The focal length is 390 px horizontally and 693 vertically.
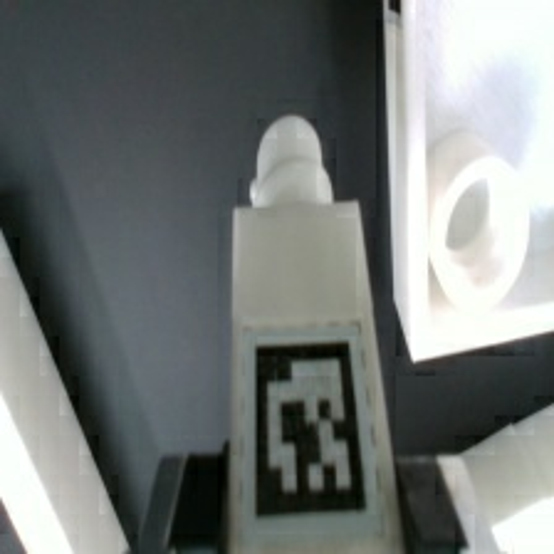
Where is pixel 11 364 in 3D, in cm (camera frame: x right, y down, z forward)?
(-11.9, 2.3, 17.3)

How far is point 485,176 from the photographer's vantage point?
13.8cm

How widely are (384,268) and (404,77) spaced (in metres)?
0.058

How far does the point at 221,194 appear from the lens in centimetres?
17.2

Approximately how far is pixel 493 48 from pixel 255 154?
0.315ft

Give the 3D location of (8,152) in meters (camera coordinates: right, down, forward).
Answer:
(-0.120, -0.030, 0.172)

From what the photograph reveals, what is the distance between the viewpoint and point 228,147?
167mm

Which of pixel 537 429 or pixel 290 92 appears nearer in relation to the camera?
pixel 290 92

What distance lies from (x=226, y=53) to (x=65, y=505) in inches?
5.49

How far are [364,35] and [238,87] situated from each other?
0.171ft

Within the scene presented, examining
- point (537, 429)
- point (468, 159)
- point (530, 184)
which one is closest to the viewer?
point (468, 159)

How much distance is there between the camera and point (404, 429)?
196 mm

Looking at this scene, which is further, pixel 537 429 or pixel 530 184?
pixel 537 429

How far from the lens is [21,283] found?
0.607 ft

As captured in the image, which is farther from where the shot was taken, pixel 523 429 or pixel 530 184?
pixel 523 429

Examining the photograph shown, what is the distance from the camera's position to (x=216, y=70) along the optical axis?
160 mm

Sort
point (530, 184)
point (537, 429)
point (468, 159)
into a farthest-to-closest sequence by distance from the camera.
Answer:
point (537, 429) → point (530, 184) → point (468, 159)

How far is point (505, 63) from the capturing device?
0.152m

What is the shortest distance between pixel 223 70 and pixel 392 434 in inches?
4.98

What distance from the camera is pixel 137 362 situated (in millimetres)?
193

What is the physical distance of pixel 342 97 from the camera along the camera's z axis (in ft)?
0.527

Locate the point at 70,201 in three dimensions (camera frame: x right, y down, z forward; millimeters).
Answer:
(-94, -18, 176)
